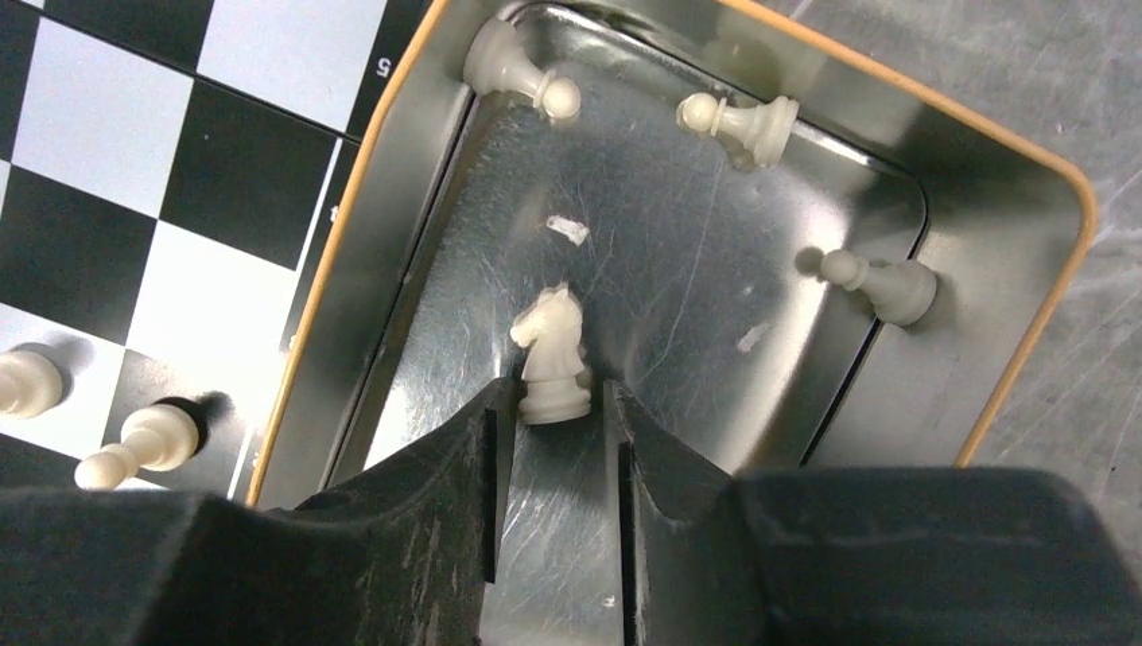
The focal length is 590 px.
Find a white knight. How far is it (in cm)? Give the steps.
Location: (551, 354)
Edge pixels: (543, 289), (558, 422)
Size in pixels = √((558 - 543)² + (422 - 289)²) = 134 px
Actual size ≈ 3.3 cm
Distance = focal length · actual size / size in pixels = 590 · 3.3 / 134 = 14.5 cm
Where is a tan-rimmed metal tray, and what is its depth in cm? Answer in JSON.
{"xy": [1064, 190], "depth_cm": 9.9}
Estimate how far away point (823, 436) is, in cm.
15.4
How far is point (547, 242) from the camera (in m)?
0.145
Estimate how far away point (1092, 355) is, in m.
0.156
